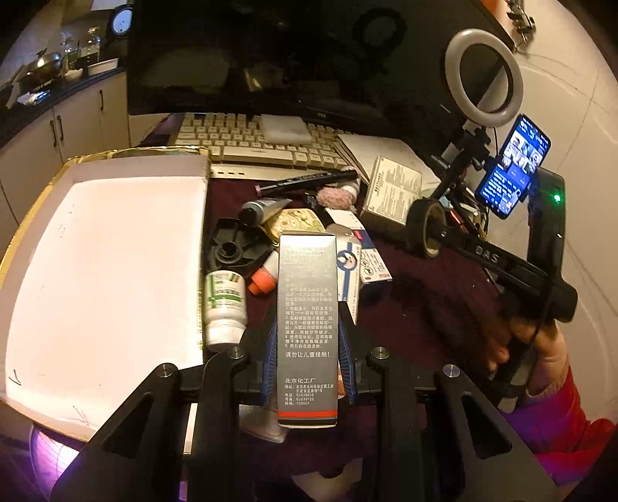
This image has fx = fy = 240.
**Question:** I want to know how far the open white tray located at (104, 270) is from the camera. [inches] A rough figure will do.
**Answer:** 6 inches

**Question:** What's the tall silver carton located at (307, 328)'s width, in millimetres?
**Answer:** 26 millimetres

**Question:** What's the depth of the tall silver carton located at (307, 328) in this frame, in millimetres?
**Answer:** 98 millimetres

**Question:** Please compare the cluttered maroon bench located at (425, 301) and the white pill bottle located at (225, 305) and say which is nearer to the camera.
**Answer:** the white pill bottle

